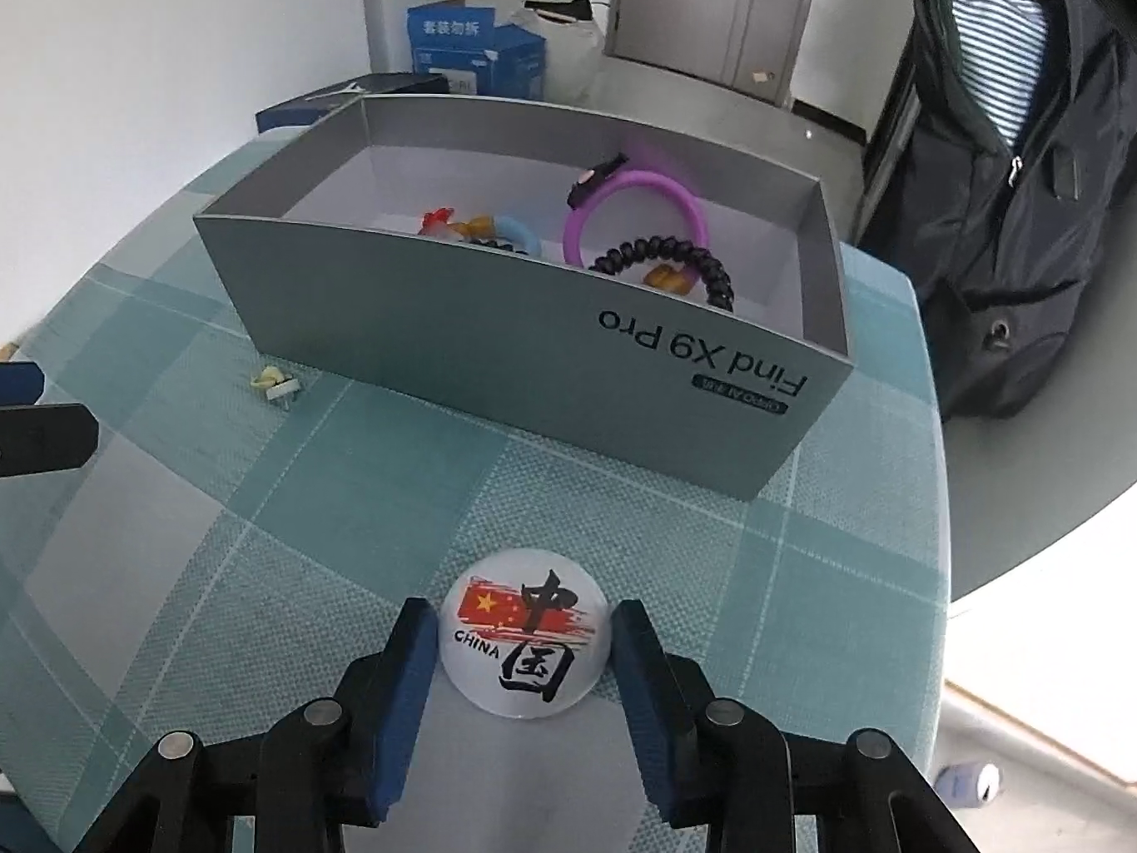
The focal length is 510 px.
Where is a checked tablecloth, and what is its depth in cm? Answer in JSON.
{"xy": [313, 569], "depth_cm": 13.0}
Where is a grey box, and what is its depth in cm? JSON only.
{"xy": [513, 336], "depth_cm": 11.9}
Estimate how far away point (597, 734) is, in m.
0.111
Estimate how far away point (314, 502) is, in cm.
14.0
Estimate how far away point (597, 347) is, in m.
0.112
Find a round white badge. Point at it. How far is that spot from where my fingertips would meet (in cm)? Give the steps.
Where the fingertips would meet: at (530, 622), depth ~ 12.9 cm
Round white badge: at (521, 636), depth ~ 11.5 cm
Forward = object depth - fingertip depth = 11.5 - 12.9 = -1.4 cm
Right of the fingertips ~ -0.2 cm
Down from the fingertips ~ 0.0 cm
Straight-line distance = sqrt(forward**2 + right**2 + down**2) = sqrt((-1.4)**2 + (-0.2)**2 + 0.0**2) = 1.4 cm
